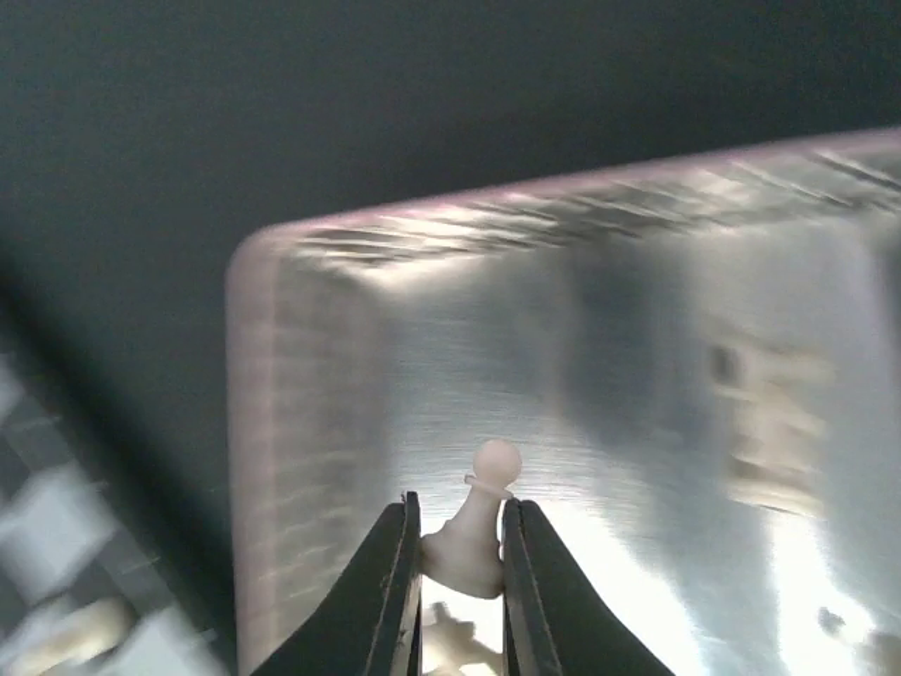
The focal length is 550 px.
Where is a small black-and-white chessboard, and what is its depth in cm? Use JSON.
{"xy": [71, 555], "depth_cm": 18.5}
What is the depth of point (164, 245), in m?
0.201
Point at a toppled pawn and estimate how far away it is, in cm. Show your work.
Position in the image: (461, 559)
Opposite edges: (458, 590), (479, 449)
Size in the image = √((479 − 458)² + (590 − 449)²) = 143 px
True size ≈ 2.3 cm
Depth = focal length × true size ÷ size in the image = 550 × 2.3 ÷ 143 = 8.8 cm
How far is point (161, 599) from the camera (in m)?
0.174
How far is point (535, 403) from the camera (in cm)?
15.9
